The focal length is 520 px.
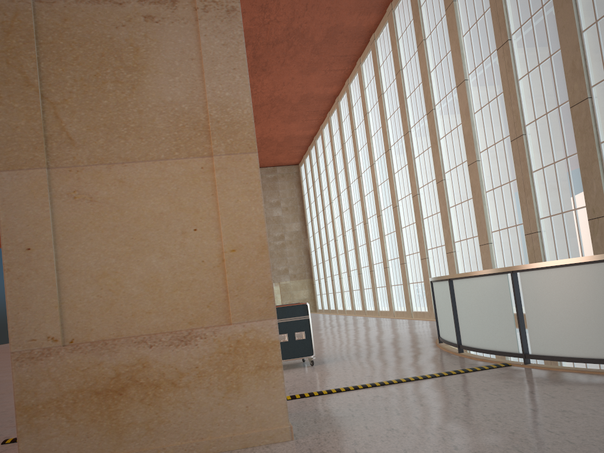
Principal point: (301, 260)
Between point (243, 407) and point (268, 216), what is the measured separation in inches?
2185

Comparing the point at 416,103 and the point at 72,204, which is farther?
the point at 416,103

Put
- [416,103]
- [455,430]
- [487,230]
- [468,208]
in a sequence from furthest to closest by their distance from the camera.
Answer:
1. [416,103]
2. [468,208]
3. [487,230]
4. [455,430]

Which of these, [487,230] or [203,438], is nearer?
[203,438]

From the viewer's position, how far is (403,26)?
28.2 m

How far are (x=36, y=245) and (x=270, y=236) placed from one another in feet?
181

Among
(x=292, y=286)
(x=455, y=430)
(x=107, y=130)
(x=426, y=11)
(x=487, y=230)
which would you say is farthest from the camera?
(x=292, y=286)

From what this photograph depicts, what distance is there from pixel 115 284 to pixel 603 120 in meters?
14.6

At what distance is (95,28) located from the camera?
249 inches

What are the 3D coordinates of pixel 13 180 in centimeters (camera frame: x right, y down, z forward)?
(-332, -93, 600)

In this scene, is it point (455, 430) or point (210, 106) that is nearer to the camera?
point (455, 430)

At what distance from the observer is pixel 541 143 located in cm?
1779

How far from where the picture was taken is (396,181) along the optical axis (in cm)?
3157

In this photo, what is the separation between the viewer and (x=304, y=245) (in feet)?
202

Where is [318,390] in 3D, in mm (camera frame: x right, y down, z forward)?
(287, 2301, 9236)

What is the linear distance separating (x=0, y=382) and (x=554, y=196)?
787 inches

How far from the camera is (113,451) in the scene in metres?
5.92

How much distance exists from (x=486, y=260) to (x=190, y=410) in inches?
722

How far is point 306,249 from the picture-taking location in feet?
202

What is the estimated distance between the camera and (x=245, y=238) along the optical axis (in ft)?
20.9

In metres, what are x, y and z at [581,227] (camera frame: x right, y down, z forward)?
(8.74, -1.03, 16.34)

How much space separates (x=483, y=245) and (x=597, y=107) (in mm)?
7881

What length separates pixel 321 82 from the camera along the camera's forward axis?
39.0 metres
